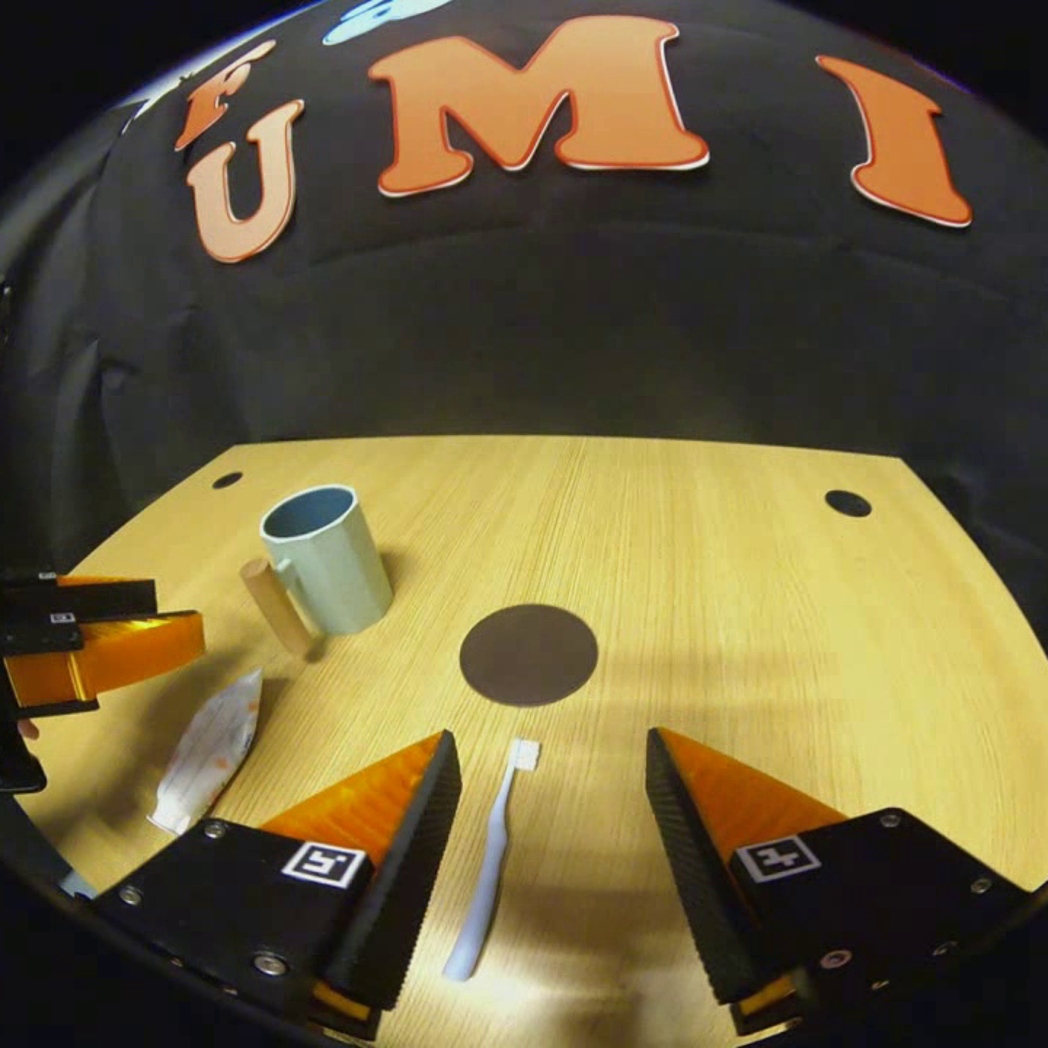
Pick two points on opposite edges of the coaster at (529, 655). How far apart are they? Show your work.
True size ~ 8.9 cm
Edge pixels: (460, 655), (597, 655)
Size in pixels = 597 - 460 = 137 px
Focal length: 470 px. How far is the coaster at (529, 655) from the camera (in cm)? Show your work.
Depth = focal length * true size / size in pixels = 470 * 8.9 / 137 = 30.5 cm
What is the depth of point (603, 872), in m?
0.17
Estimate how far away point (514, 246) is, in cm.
40.7
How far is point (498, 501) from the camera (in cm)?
46.6
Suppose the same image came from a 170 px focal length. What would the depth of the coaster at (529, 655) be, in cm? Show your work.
Depth = focal length * true size / size in pixels = 170 * 8.9 / 137 = 11.0 cm
